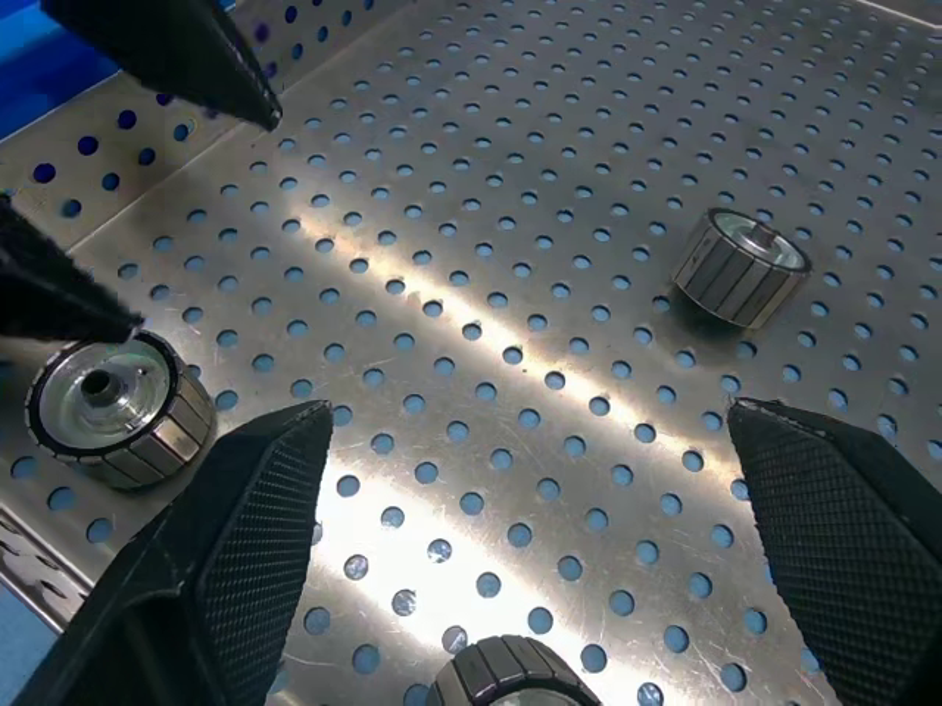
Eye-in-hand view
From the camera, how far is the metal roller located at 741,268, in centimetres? 18.5 cm
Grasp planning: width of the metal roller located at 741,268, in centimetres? 3.6 cm
